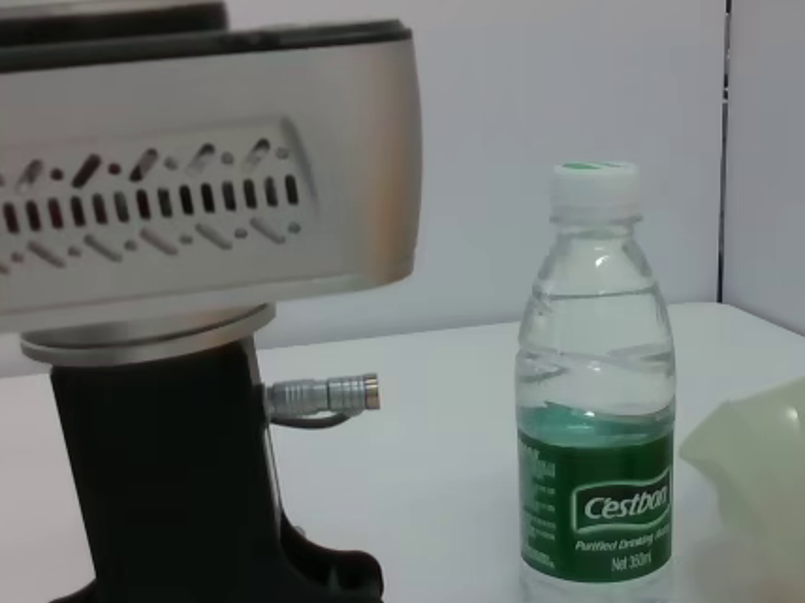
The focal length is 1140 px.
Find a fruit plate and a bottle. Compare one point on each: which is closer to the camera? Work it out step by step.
Fruit plate: at (781, 449), depth ≈ 53.0 cm
Bottle: at (597, 346), depth ≈ 39.8 cm
Comparison: 39.8 < 53.0
Closer: bottle
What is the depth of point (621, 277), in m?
0.401
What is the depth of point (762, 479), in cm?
50.9
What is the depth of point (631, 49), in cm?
85.8
